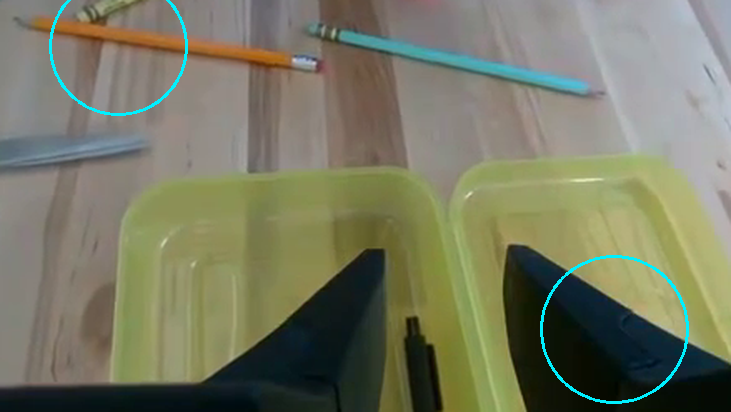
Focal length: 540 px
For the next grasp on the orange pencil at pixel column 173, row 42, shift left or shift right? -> left
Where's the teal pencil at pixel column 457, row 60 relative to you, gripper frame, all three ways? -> right 3.0 cm, up 0.4 cm, forward 24.5 cm
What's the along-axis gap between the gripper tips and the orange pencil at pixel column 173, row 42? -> 23.5 cm
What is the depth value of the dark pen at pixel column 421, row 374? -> 24.1 cm
